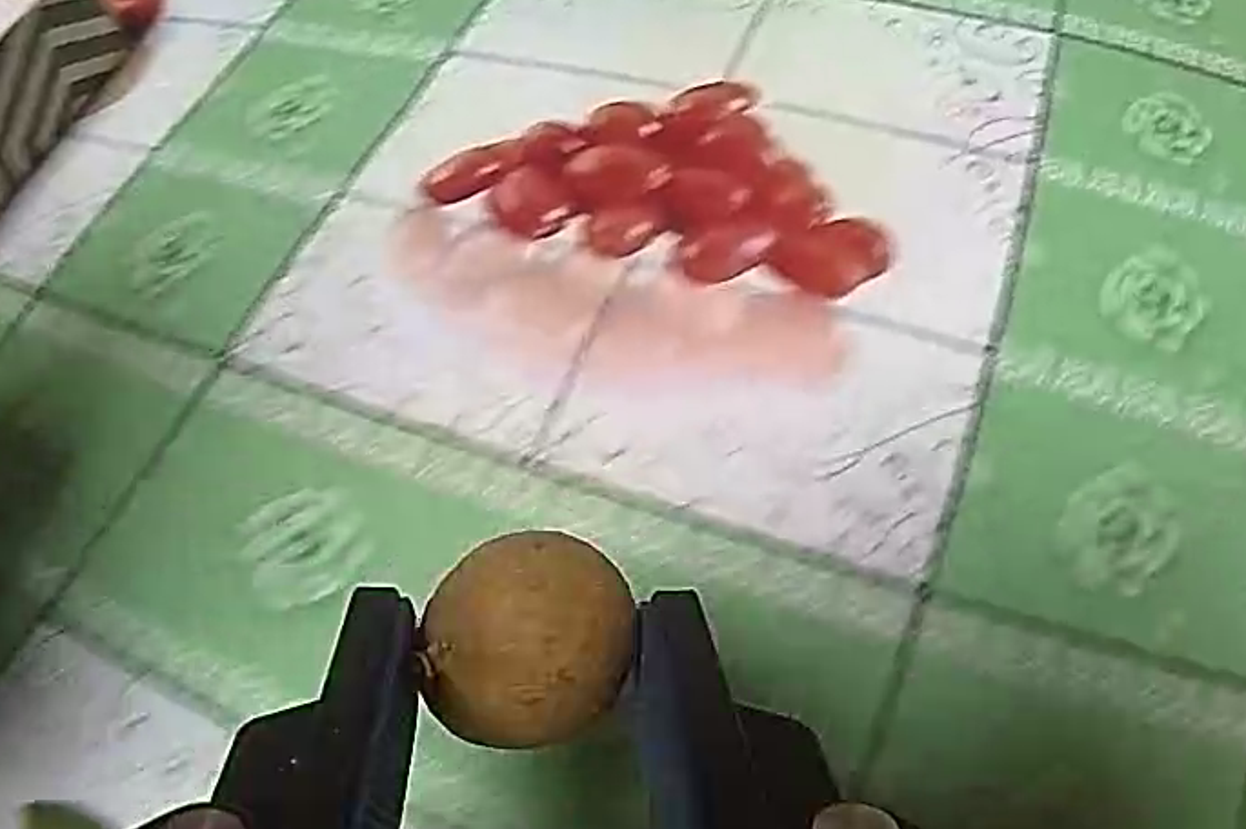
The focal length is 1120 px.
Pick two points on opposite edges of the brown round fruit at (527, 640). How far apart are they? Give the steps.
Physical size ~ 2.3 cm
Opposite edges: (527, 531), (527, 746)
Size in pixels = 746 - 531 = 215 px
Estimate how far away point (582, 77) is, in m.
0.246
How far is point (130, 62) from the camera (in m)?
0.291
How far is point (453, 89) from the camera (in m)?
0.252
